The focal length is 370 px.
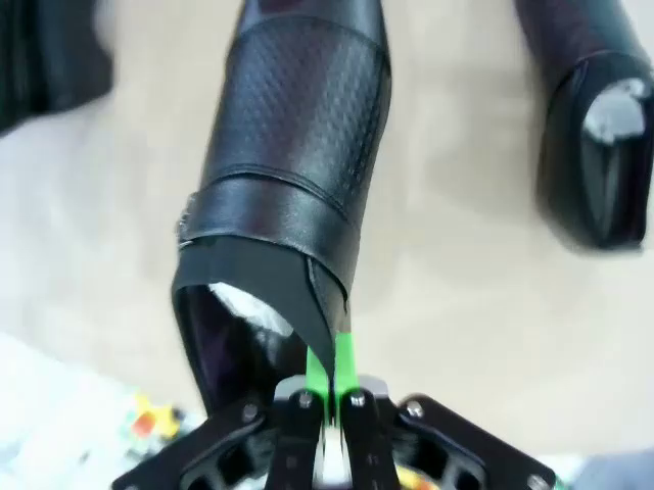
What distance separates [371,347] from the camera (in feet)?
1.084

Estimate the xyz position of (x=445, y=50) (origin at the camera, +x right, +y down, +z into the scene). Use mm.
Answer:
(86, -147, 232)

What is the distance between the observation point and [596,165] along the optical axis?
7.30 inches

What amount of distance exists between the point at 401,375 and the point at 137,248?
291 millimetres

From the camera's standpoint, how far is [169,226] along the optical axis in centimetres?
32.9

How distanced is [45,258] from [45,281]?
0.038 meters

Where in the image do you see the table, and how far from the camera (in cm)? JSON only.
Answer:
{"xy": [480, 204], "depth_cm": 26.6}

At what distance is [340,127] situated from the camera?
0.134 metres

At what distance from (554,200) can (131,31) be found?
0.376 meters

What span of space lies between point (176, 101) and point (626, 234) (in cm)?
35.1

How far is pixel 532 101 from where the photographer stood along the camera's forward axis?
0.753 ft

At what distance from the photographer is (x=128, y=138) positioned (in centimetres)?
30.6

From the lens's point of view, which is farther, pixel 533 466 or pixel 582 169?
pixel 582 169

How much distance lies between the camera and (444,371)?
32.4 cm

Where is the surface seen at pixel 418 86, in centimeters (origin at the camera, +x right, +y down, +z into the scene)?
(6.6, -12.1, 24.5)

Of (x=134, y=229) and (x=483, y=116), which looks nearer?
(x=483, y=116)

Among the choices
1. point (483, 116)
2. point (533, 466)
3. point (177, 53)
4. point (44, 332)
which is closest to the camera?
point (533, 466)

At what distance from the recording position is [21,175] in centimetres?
35.3
